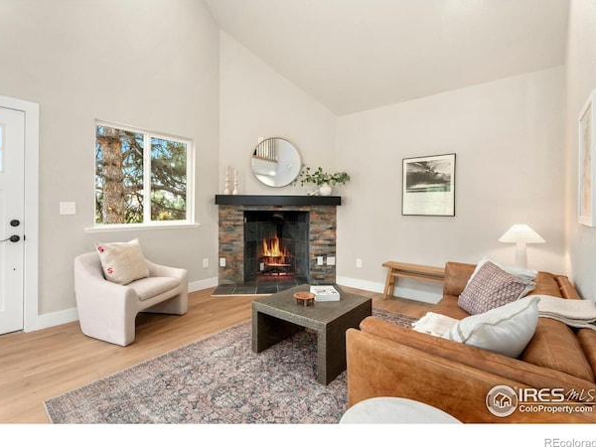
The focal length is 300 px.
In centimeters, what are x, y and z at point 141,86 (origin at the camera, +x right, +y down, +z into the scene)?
(-178, -155, 331)

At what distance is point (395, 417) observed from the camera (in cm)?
90

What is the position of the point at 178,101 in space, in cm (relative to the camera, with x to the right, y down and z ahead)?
(-151, -153, 369)

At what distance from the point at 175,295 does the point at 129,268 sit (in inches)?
19.7

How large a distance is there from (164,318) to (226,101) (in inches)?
118

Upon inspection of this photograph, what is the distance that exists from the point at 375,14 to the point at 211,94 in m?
2.28

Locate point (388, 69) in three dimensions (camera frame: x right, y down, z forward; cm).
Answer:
(108, -184, 355)

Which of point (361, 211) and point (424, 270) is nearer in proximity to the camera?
point (424, 270)

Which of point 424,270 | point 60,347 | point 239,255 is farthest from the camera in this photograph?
point 239,255

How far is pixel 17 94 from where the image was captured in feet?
8.06

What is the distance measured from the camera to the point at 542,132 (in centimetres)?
305

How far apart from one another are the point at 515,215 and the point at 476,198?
40 cm

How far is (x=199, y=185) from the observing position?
3.96 m

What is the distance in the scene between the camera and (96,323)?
96.1 inches

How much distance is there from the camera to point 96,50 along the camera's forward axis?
2922mm

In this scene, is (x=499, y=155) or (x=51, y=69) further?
(x=499, y=155)

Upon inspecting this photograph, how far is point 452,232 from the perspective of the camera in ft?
11.8

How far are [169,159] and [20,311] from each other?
7.08 feet

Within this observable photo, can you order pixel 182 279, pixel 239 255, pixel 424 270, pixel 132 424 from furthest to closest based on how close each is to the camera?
pixel 239 255 > pixel 424 270 > pixel 182 279 > pixel 132 424

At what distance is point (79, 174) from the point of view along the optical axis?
113 inches

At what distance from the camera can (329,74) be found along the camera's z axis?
4.00 metres

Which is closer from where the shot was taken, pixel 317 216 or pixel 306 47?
pixel 306 47

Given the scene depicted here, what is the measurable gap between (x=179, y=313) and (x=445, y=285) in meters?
2.65
